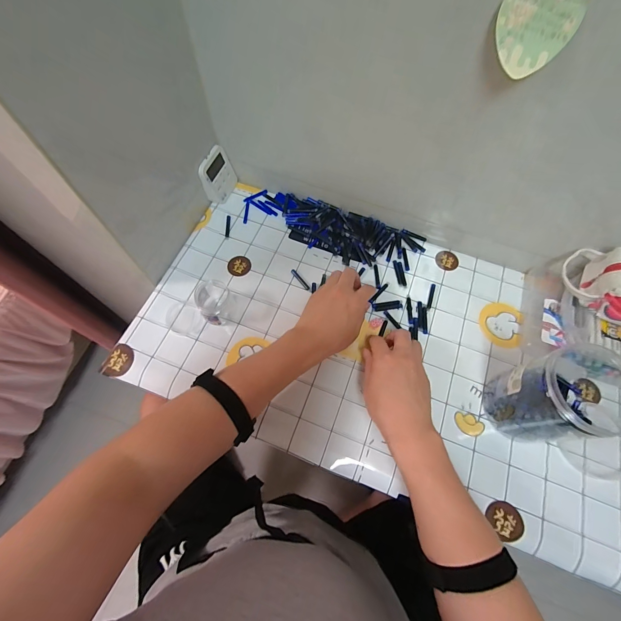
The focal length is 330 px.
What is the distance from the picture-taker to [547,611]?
1.308 metres

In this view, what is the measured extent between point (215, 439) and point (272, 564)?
0.147 metres

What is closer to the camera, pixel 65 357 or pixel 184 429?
pixel 184 429

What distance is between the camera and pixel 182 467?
0.314 meters

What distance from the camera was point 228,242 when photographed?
587 mm

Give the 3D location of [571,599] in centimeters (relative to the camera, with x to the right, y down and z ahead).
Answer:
(101.3, 112.0, 126.7)

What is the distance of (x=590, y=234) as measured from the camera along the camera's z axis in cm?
49.1

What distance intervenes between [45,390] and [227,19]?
1.038 meters

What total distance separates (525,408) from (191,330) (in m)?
0.479

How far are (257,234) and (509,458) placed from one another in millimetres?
529

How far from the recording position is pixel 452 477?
351 millimetres

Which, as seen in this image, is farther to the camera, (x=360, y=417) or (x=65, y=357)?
(x=65, y=357)

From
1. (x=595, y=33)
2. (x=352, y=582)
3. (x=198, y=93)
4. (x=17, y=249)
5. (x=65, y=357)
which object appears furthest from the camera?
(x=65, y=357)

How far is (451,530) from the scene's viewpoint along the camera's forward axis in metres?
0.327

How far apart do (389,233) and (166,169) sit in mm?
399

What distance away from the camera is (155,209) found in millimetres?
582

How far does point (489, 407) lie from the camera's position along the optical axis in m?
0.483

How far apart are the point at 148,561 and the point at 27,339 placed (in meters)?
0.659

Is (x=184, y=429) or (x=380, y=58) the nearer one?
(x=184, y=429)

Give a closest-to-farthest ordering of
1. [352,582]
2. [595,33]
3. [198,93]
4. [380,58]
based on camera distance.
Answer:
[595,33]
[352,582]
[380,58]
[198,93]

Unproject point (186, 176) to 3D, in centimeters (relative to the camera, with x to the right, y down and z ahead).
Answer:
(-22.1, -23.9, 58.3)

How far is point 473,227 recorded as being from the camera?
552mm

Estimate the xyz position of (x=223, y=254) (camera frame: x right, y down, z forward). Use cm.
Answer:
(-15.3, -9.9, 57.5)
